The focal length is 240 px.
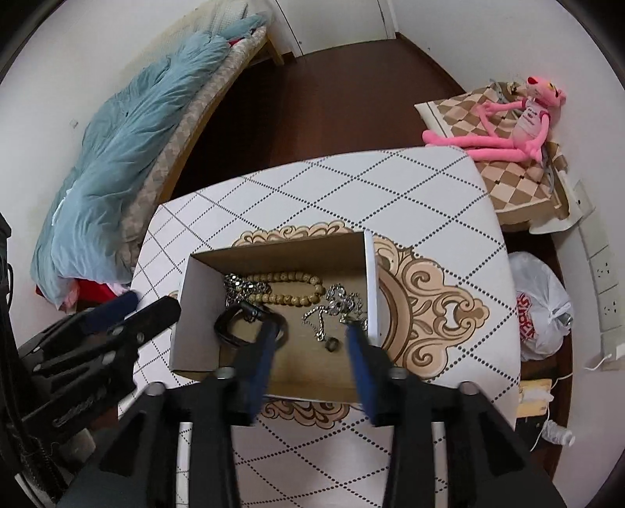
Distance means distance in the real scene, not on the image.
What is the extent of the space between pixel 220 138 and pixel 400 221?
1.456 metres

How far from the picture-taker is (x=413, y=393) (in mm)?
67

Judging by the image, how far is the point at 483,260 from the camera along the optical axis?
0.196m

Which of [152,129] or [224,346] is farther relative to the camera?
[152,129]

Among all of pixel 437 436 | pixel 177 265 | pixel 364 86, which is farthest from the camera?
pixel 364 86

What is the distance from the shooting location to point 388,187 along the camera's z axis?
0.856ft

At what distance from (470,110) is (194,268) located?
2.666 feet

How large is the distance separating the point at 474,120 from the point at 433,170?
0.521m

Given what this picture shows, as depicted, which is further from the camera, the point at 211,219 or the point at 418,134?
the point at 418,134

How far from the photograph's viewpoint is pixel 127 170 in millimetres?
444

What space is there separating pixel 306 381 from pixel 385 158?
0.275 m

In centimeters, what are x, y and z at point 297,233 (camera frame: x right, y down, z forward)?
(-1.5, -3.8, 27.9)

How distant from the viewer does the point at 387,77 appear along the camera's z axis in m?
1.068

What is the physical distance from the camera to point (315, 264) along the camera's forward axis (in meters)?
0.227

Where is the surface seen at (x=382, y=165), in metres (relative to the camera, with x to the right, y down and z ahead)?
(0.090, -0.126, 0.275)

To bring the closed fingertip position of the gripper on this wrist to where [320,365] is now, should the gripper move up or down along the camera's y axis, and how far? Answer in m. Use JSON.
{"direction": "down", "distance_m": 0.058}

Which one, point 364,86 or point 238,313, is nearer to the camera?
point 238,313

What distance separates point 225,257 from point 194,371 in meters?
0.122

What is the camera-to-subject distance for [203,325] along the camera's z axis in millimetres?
233

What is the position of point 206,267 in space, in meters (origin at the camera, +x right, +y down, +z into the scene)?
(-0.114, 0.002, 0.247)

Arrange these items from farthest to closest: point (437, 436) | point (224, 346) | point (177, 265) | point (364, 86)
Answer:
point (364, 86) > point (177, 265) > point (224, 346) > point (437, 436)

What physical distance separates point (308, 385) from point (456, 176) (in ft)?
0.932

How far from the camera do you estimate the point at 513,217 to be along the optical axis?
401 millimetres

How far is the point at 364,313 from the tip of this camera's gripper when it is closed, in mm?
102

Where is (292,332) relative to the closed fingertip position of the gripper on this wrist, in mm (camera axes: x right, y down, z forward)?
(-19, 30, 105)

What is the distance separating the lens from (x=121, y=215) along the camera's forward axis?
0.445m

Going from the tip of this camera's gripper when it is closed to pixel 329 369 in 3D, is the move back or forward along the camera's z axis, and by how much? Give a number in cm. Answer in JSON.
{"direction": "forward", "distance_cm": 8.1}
